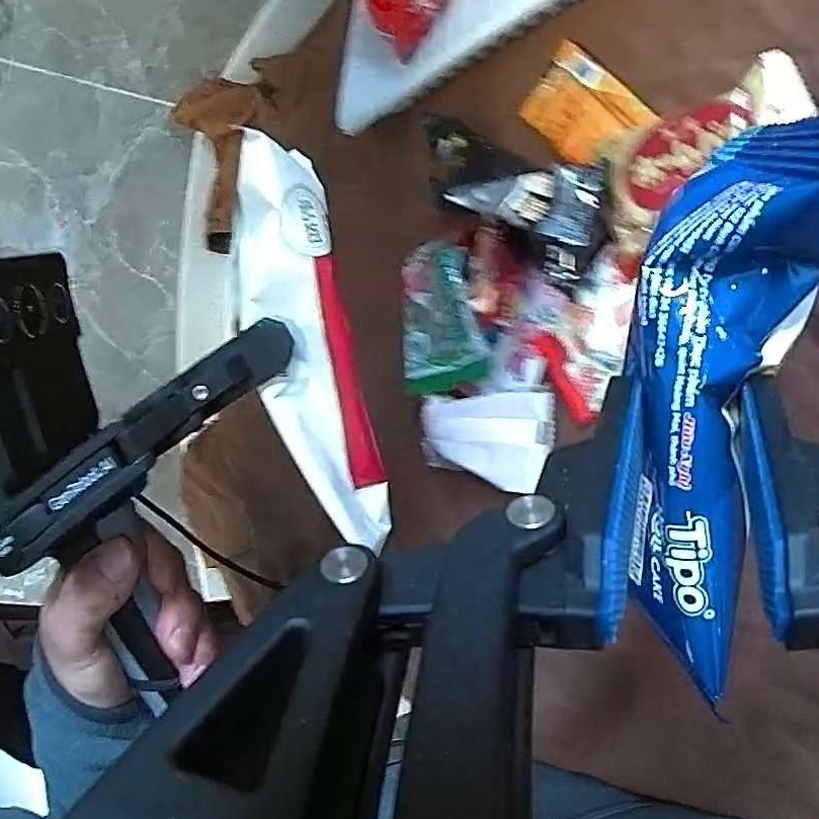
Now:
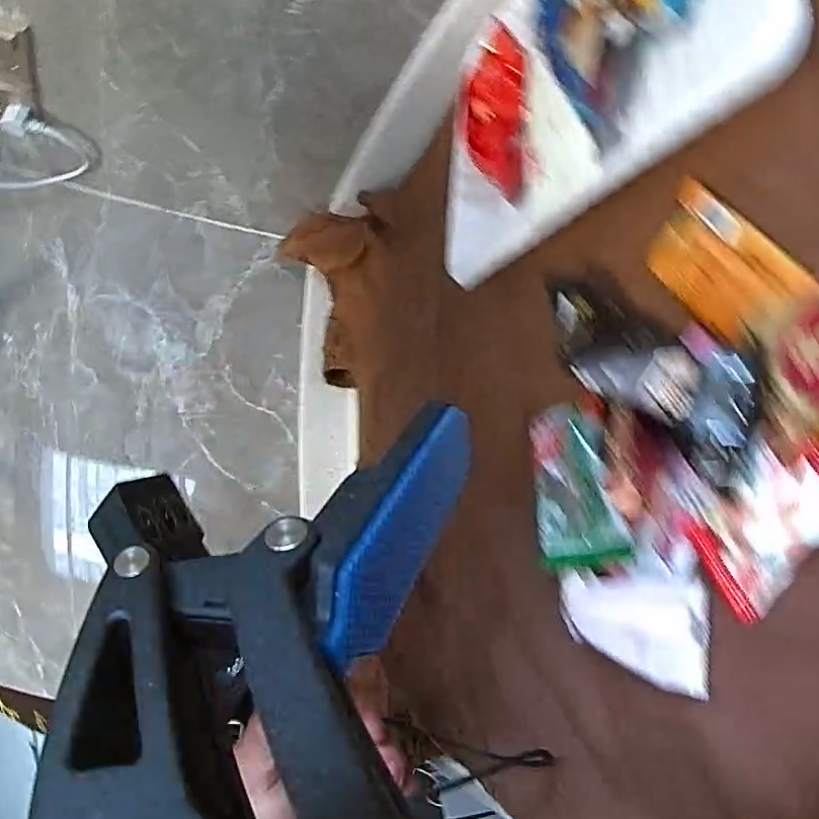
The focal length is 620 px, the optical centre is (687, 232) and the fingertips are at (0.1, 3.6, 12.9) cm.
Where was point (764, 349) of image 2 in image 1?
[610, 171]
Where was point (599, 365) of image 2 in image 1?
[470, 190]
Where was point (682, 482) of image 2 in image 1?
[535, 296]
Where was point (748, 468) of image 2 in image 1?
[591, 281]
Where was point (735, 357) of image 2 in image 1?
[586, 176]
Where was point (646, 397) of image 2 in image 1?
[508, 212]
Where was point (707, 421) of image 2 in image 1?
[558, 227]
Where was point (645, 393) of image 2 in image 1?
[507, 209]
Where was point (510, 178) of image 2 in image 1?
[402, 35]
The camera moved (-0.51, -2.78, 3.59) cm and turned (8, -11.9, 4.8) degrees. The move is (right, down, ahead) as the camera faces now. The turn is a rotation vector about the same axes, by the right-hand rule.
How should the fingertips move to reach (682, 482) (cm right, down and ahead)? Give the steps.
Match in image 1: (535, 296)
Lens distortion: too large to triangulate
Estimated depth: about 22.4 cm
Right of the camera: about -0.2 cm
Down from the camera: about 9.6 cm
Offset = (right, down, depth) - fingertips = (-0.2, 9.6, 22.4) - (0.1, 3.6, 12.9) = (-0.3, 6.0, 9.5) cm
Would the fingertips close on that exact spot? no
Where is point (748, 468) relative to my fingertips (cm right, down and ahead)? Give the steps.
Match in image 1: (591, 281)
Lens distortion: too large to triangulate
Estimated depth: about 19.5 cm
Right of the camera: about 2.0 cm
Down from the camera: about 7.8 cm
Offset = (right, down, depth) - fingertips = (2.0, 7.8, 19.5) - (0.1, 3.6, 12.9) = (1.9, 4.2, 6.6) cm
Would the fingertips close on that exact spot? no
